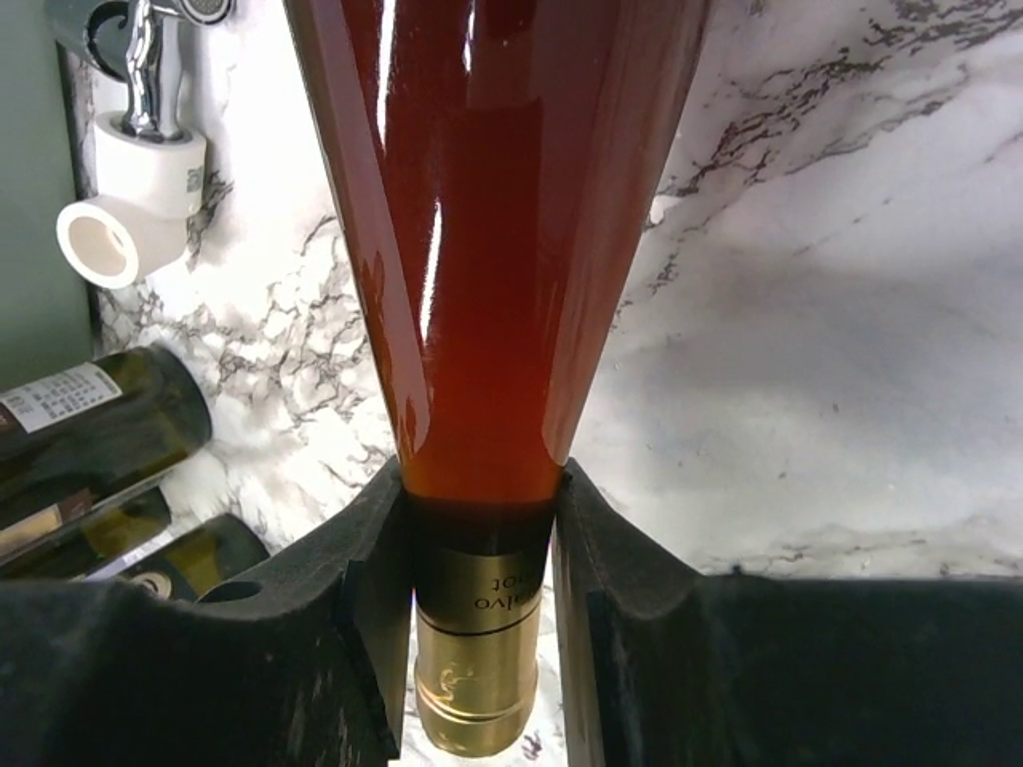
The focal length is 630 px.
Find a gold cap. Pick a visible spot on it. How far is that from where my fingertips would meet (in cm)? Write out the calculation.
Where the fingertips would meet: pixel (491, 470), depth: about 14.9 cm
Gold cap: pixel (477, 614), depth: about 12.3 cm
Ahead = object depth - fingertip depth = 12.3 - 14.9 = -2.6 cm
Right of the fingertips: about -0.2 cm
Down from the fingertips: about 2.5 cm
Distance = sqrt(ahead^2 + right^2 + down^2) = sqrt((-2.6)^2 + (-0.2)^2 + 2.5^2) = 3.6 cm
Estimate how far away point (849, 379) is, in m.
0.140
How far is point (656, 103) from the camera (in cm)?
8.0
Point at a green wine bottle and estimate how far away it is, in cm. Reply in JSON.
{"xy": [214, 552], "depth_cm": 38.7}
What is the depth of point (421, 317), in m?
0.093
